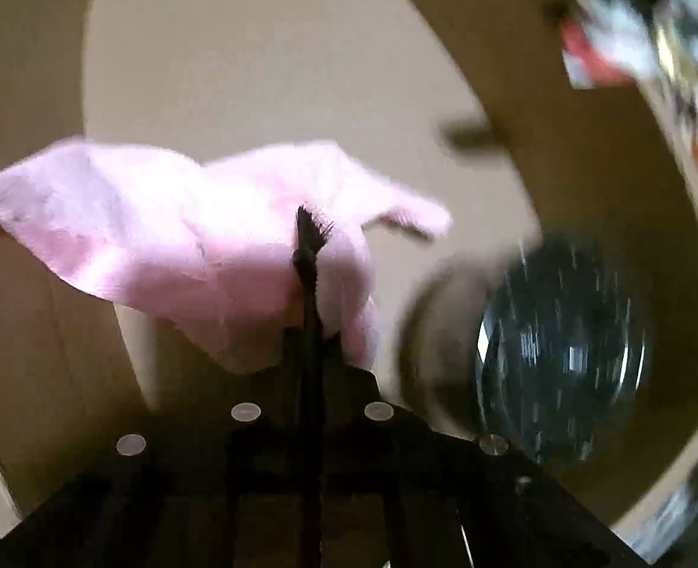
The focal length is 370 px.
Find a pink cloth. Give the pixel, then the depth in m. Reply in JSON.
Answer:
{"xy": [169, 243], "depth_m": 0.121}

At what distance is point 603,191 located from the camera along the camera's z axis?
122mm

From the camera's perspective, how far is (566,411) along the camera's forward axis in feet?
0.334

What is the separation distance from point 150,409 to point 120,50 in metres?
0.197

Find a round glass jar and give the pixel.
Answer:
(558, 357)

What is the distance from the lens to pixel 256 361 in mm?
137

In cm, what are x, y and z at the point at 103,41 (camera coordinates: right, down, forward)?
(-14.7, -14.5, 15.0)

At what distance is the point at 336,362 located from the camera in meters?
0.109

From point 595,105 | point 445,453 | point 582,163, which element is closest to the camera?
point 445,453

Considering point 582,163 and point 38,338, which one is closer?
point 38,338

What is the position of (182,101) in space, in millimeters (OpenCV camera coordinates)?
(-82, -90, 154)

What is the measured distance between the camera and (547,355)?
4.04 inches

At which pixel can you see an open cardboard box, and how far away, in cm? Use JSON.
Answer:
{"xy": [13, 99], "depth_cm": 8.0}

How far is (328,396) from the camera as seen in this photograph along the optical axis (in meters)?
0.093

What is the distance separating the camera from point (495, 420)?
0.330 feet

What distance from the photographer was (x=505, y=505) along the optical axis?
55 millimetres

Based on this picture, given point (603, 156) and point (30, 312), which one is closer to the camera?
point (30, 312)

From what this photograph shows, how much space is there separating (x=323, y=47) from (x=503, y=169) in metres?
0.114

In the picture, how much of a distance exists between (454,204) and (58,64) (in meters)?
0.208

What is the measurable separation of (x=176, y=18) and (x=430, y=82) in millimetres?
153
